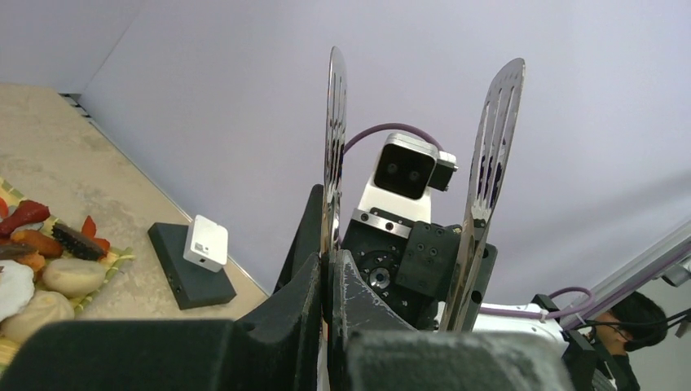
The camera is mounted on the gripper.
From the camera's viewpoint, the closer of the point at (141, 128) and the point at (97, 155) is the point at (97, 155).
Comparing how far the point at (31, 217) and the point at (555, 89) are from the camera, the nearer is the point at (31, 217).
From the lens, the point at (423, 33) is about 0.626 m away.
The 3D distance between the point at (555, 89) and the point at (141, 128) comes to 0.820 m.
In the depth comparison of the point at (218, 295) and the point at (435, 162), the closer one is the point at (435, 162).
As the crow flies, the point at (31, 217) to the point at (435, 162) is 0.469 m.
